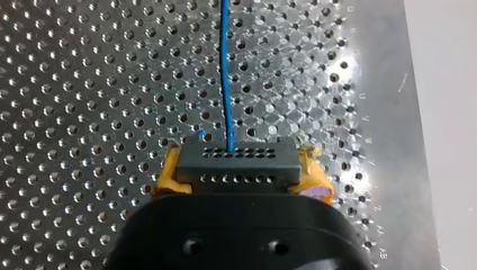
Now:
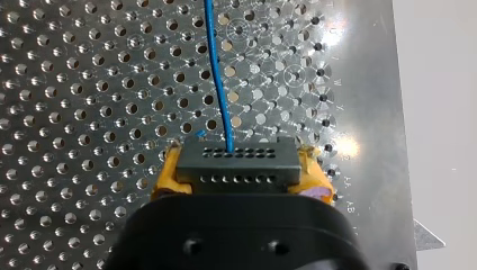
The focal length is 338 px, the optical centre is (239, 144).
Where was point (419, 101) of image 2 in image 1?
[441, 157]
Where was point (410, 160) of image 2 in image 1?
[435, 210]
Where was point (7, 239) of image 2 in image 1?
out of view
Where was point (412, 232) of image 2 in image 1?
out of view
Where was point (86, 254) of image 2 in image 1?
out of view
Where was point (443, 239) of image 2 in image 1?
out of view
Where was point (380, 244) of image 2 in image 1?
out of view
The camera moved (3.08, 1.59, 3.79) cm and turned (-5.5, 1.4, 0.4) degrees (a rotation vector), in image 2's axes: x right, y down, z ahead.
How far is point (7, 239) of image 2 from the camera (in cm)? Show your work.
Match in image 1: out of view, so can't triangulate
Depth by eye: about 28.1 cm
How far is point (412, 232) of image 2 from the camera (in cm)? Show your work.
Match in image 1: out of view, so can't triangulate
Depth by eye: about 28.6 cm
